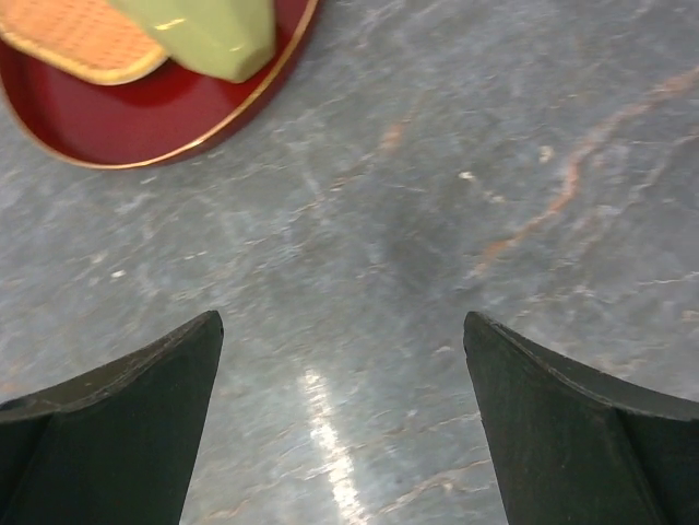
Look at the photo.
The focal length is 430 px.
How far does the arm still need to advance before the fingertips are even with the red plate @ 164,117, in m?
Estimated 0.22 m.
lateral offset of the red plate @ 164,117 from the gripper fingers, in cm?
Something like 14 cm to the left.
